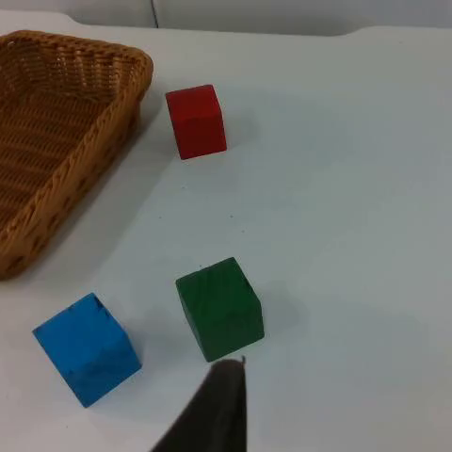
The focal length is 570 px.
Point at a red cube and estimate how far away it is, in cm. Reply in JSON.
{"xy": [194, 108], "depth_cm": 55.5}
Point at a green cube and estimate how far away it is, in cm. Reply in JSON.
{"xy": [219, 301], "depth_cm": 41.1}
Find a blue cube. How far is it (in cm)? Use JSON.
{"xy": [84, 341], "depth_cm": 39.9}
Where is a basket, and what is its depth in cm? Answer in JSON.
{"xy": [55, 98], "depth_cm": 64.4}
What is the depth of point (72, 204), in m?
0.537
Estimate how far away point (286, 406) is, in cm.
41.2
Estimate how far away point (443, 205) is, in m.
0.526
